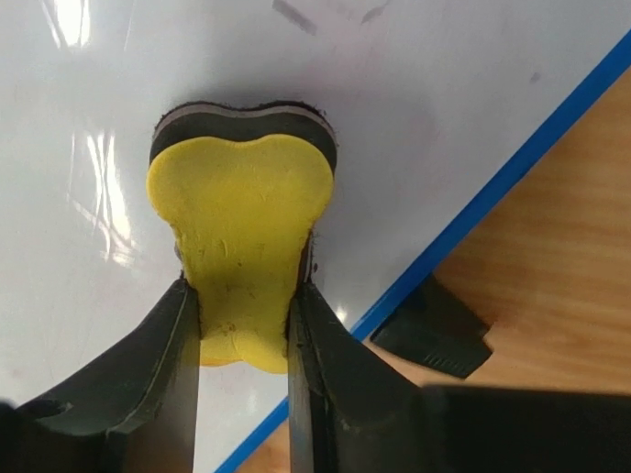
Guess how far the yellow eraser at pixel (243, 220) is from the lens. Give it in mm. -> 118 mm
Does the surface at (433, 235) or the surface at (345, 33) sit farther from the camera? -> the surface at (433, 235)
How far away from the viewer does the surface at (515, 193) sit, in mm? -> 170 mm
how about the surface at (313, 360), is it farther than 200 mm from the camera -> no
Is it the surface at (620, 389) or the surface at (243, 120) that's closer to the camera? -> the surface at (243, 120)
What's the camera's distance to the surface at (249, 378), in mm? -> 223 mm
